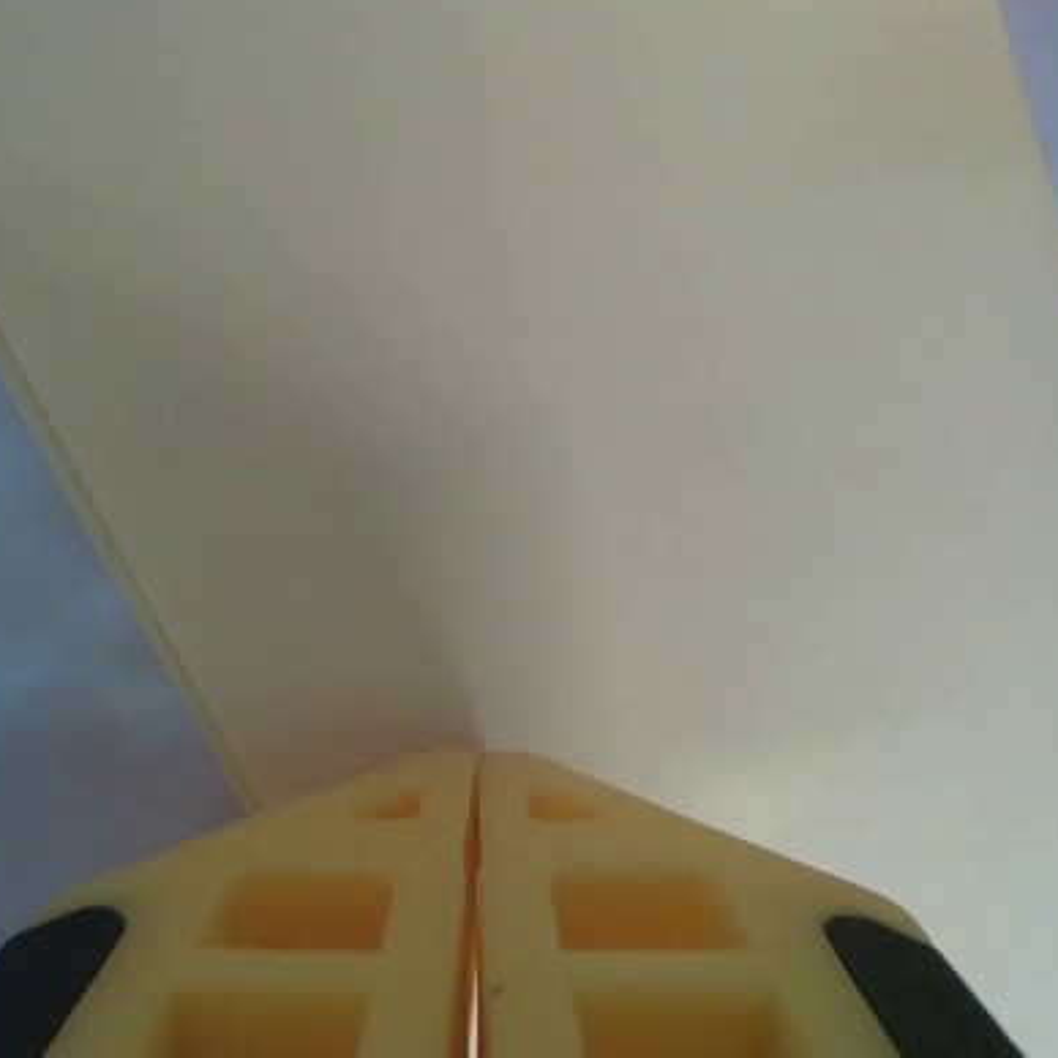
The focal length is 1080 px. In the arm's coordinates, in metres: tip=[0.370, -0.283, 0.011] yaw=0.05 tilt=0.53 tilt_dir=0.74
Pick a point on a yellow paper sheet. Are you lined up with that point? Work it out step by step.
Yellow paper sheet: pixel (475, 184)
Where the gripper would land: (472, 799)
Gap right in the image: about 0.001 m
Gap up in the image: about 0.053 m
Image right, in the arm's axes = (cos(yaw), sin(yaw)) = (cos(0.05), sin(0.05)) = (0.999, 0.050)
Image up, in the arm's axes = (-sin(yaw), cos(yaw)) = (-0.050, 0.999)
Move = gap right * image right + gap up * image up = 0.001 * (0.999, 0.050) + 0.053 * (-0.050, 0.999) = (-0.002, 0.053) m
Goal = tip + move = (0.370, -0.283) + (-0.002, 0.053) = (0.368, -0.230) m
Distance to move = sqrt((-0.002)^2 + 0.053^2) = 0.053 m
Lined up (within 0.02 m)? 0.053 >= 0.02, so no
